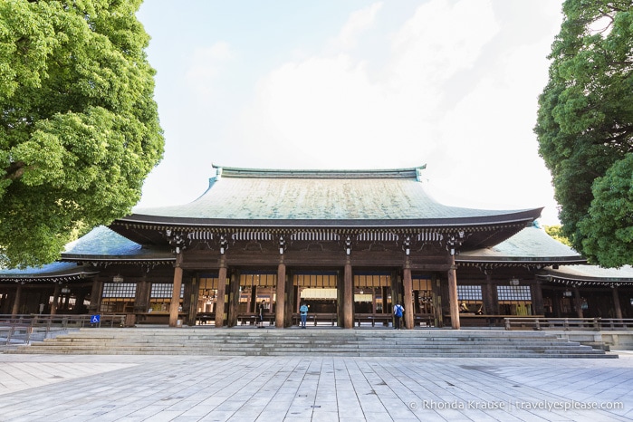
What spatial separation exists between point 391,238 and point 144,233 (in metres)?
12.7

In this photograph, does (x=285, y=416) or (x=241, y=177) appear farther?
(x=241, y=177)

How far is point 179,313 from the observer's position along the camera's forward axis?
62.0ft

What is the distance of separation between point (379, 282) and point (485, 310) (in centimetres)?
618

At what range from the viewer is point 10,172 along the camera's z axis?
27.3 feet

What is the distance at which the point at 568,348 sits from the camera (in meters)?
13.5

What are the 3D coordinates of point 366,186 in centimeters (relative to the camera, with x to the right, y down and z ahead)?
(337, -169, 2295)

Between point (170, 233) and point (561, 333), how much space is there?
18.8 meters

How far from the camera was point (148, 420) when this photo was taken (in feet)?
16.4

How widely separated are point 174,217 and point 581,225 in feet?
52.0

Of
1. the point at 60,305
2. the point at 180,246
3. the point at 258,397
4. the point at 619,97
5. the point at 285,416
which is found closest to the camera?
the point at 285,416

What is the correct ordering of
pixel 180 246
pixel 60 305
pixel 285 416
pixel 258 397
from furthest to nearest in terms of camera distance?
1. pixel 60 305
2. pixel 180 246
3. pixel 258 397
4. pixel 285 416

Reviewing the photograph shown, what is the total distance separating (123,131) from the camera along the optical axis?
9.77 metres

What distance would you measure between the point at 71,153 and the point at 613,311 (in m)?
30.5

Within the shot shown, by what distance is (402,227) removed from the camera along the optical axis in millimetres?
15883

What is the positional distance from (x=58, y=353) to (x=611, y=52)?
70.1 ft

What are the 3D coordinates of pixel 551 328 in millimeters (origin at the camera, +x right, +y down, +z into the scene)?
(11873, 5936, 17172)

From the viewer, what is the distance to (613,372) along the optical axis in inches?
383

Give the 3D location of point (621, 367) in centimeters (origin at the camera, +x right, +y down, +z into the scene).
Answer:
(968, 495, 1076)

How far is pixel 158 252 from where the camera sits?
740 inches

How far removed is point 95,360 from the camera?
11.6m

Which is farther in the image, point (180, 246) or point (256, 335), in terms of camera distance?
point (180, 246)

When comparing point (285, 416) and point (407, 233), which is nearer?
point (285, 416)
